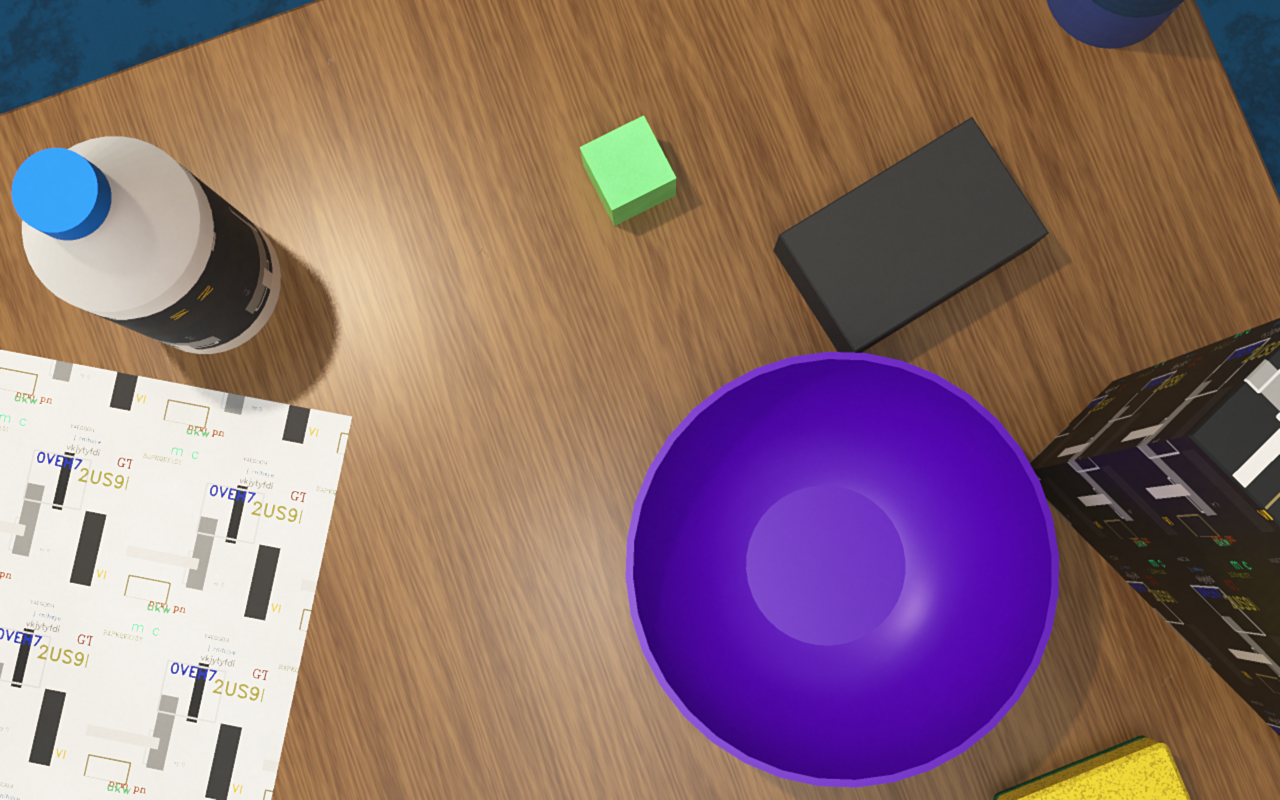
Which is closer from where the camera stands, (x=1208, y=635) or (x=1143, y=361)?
(x=1208, y=635)

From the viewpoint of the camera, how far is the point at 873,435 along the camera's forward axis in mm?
651

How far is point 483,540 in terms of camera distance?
665 mm

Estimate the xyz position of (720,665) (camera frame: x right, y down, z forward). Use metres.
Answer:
(0.035, 0.115, 0.638)

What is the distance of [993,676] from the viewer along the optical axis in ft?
2.011

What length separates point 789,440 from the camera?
654 mm

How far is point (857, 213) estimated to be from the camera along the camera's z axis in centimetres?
64.2

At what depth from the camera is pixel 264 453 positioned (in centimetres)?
67.1

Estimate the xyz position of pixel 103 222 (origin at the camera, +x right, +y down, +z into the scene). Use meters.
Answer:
(-0.192, -0.063, 0.525)

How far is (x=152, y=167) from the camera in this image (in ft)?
1.807

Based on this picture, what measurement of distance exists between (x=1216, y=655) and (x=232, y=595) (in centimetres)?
43.3

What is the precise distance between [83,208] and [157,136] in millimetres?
191

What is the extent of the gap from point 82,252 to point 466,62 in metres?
0.224

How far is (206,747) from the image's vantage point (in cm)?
65.8

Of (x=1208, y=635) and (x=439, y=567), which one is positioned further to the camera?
(x=439, y=567)

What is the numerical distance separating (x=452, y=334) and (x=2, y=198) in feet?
0.724

